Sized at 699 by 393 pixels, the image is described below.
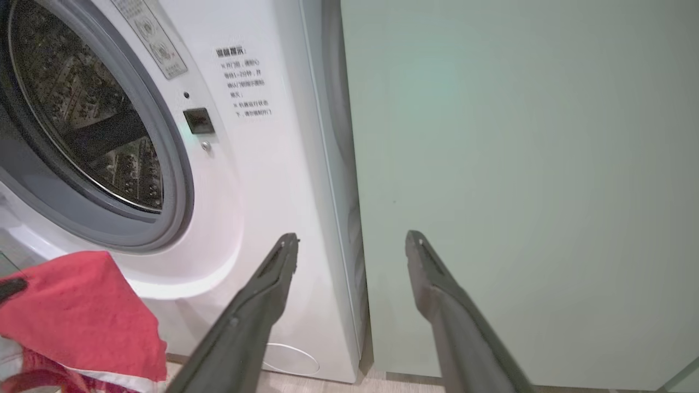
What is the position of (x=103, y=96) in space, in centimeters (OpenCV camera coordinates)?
(-49.5, -20.7, 51.9)

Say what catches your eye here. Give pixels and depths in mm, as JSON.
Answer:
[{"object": "clothes", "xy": [77, 311], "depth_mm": 238}, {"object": "pale green cabinet", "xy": [519, 191], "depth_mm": 212}]

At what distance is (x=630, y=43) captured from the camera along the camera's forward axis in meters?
0.147

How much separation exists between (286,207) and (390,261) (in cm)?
11.9

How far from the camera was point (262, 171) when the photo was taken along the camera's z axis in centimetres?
23.2

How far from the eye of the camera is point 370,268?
0.286 meters

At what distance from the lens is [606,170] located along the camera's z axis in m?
0.192

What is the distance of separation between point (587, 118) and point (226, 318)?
0.236m

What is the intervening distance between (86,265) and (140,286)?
0.624 feet

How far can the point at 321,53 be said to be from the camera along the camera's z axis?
18.3 cm

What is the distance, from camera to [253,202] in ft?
0.836

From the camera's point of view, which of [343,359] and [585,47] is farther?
[343,359]

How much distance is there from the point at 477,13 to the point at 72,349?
0.413 m

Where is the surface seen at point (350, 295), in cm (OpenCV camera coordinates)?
(0.3, 12.2, 33.7)

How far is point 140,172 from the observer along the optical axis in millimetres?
555

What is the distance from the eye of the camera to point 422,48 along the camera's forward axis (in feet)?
0.546

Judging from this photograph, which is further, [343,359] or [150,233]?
[343,359]

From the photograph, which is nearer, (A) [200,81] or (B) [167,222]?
(A) [200,81]
